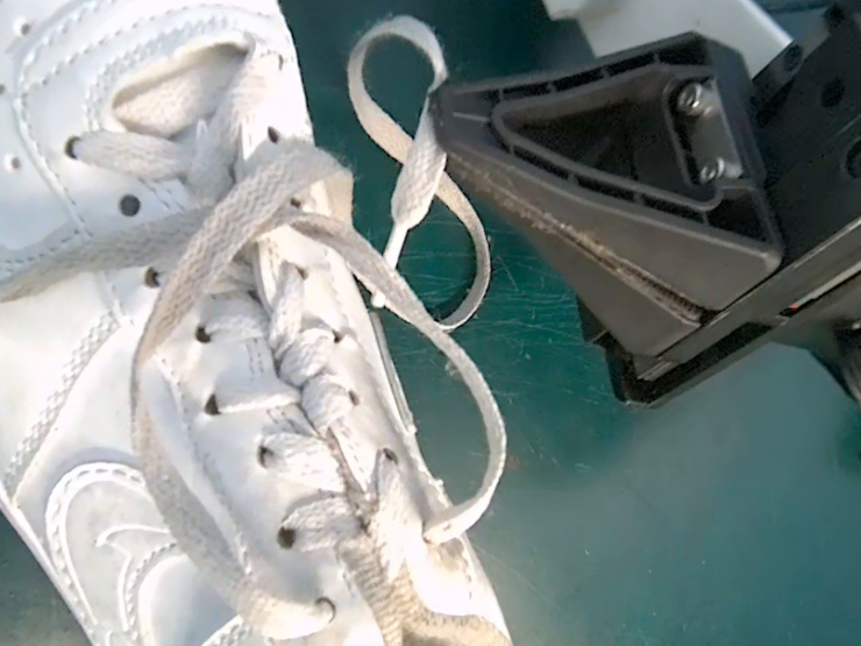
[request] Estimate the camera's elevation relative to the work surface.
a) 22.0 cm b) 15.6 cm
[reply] a) 22.0 cm
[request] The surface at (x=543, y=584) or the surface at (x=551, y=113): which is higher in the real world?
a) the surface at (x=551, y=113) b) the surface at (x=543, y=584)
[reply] a) the surface at (x=551, y=113)
